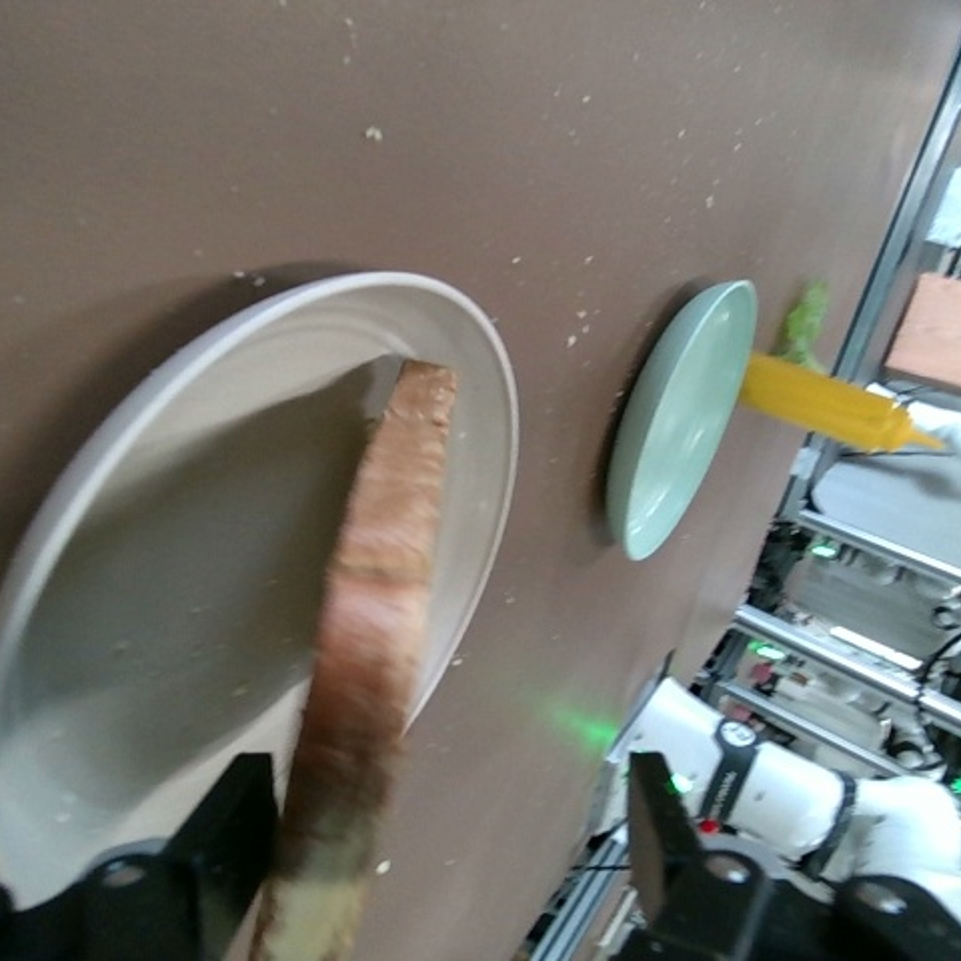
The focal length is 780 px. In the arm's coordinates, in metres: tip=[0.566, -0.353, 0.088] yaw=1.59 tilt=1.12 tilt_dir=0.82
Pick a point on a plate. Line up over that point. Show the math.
Plate: at (157, 583)
Spot straight below the gripper: (174, 602)
Gap right in the image ≈ -0.002 m
Gap up in the image ≈ 0.009 m
Image right, in the arm's axes = (cos(yaw), sin(yaw)) = (cos(1.59), sin(1.59)) = (-0.019, 1.000)
Image up, in the arm's axes = (-sin(yaw), cos(yaw)) = (-1.000, -0.019)
Move = gap right × image right + gap up × image up = -0.002 × (-0.019, 1.000) + 0.009 × (-1.000, -0.019) = (-0.009, -0.002) m
New position = tip + move = (0.566, -0.353) + (-0.009, -0.002) = (0.557, -0.355) m
Distance to move = √((-0.009)² + (-0.002)²) = 0.009 m
Lined up already (within 0.02 m)? 0.009 < 0.02, so yes
